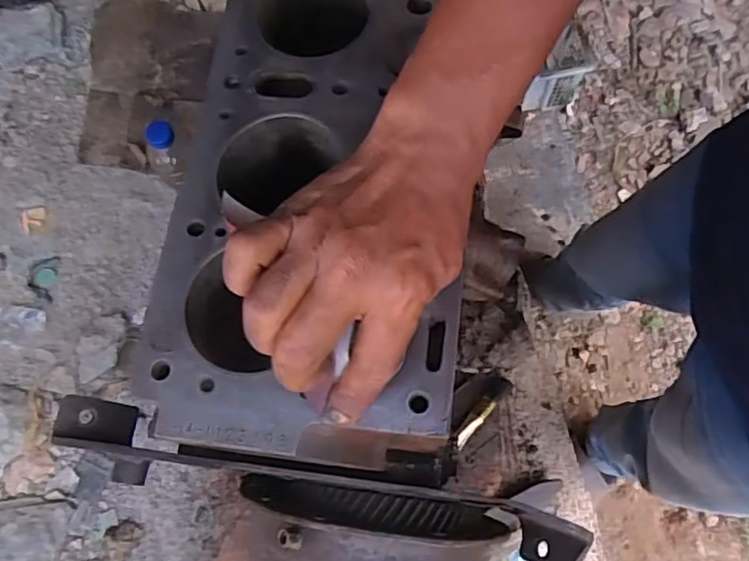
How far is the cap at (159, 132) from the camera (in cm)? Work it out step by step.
Edge pixels: (144, 134), (174, 134)
Physical span ≈ 3.6 cm
Span in pixels = 174 - 144 = 30 px
Focal length ≈ 610 px
Distance = focal length * physical span / span in pixels = 610 * 3.6 / 30 = 73.2 cm
